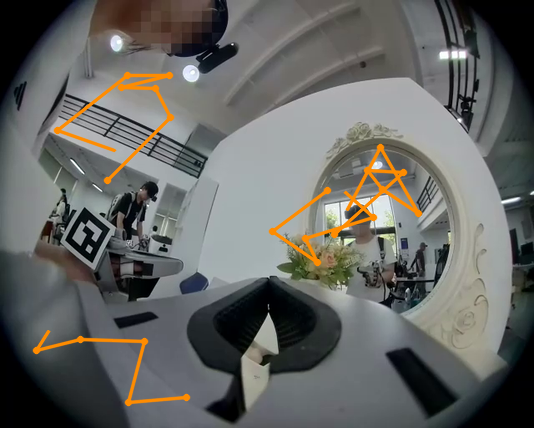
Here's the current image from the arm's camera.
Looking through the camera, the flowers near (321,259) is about 0.9 feet away.
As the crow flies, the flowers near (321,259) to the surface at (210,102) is 19.6 feet.
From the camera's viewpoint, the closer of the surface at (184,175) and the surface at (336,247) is the surface at (336,247).
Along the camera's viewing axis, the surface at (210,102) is 11.9 feet out.
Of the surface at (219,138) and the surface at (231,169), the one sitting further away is the surface at (219,138).
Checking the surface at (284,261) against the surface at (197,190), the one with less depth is the surface at (284,261).
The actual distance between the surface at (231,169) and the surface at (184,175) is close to 8.0 feet.
